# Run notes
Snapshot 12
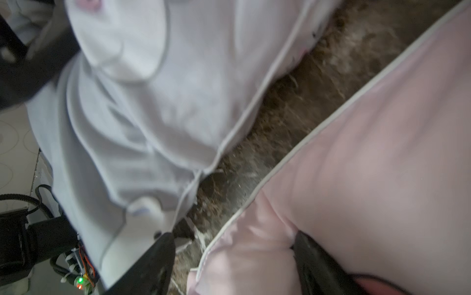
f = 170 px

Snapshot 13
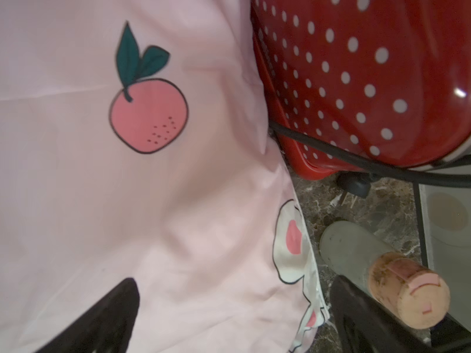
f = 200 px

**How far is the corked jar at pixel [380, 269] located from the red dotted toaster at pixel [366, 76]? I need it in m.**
0.17 m

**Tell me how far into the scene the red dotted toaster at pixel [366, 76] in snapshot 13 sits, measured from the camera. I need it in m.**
0.11 m

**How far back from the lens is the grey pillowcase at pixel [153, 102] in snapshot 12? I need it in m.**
0.08 m

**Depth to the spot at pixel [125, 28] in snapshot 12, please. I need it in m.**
0.07 m

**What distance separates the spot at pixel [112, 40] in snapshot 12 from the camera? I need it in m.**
0.08 m

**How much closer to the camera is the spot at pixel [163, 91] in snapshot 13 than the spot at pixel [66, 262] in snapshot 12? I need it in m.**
0.18 m

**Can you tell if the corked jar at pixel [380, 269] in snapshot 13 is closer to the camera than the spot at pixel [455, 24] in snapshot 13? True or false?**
false

